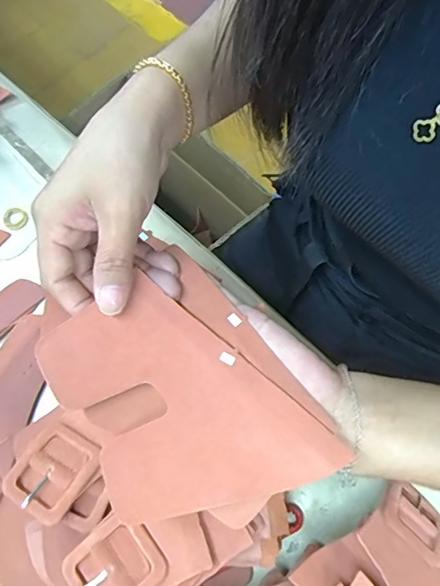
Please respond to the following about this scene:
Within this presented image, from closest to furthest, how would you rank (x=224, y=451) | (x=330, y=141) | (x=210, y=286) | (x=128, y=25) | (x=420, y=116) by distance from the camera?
1. (x=420, y=116)
2. (x=330, y=141)
3. (x=224, y=451)
4. (x=210, y=286)
5. (x=128, y=25)

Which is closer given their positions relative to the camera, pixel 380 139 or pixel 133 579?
pixel 380 139

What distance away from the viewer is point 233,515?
0.793 feet

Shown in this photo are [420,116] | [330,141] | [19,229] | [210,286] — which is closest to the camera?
[420,116]

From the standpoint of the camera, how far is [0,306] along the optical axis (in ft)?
1.31

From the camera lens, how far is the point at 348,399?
0.883 ft

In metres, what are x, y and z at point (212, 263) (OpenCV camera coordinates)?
(-0.007, -0.027, 0.416)

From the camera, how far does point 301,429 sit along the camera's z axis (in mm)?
251

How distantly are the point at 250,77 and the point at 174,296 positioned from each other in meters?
0.13

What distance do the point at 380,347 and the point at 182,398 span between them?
205mm

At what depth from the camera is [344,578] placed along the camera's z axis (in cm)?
28.0

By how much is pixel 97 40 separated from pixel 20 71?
26.9cm

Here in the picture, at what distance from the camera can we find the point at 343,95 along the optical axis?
20.8cm

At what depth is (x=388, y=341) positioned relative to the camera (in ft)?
1.27

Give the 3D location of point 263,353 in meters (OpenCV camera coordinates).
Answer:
(0.025, 0.034, 0.271)

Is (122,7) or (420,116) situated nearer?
(420,116)

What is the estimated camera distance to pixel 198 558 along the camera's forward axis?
0.28 m

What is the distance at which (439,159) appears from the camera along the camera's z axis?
7.61 inches

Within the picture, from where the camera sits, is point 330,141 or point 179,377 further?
point 179,377

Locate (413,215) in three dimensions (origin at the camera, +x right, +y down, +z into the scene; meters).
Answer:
(0.088, -0.036, 0.216)

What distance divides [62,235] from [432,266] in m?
0.19

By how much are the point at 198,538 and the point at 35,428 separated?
134 mm

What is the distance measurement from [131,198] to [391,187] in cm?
13.0
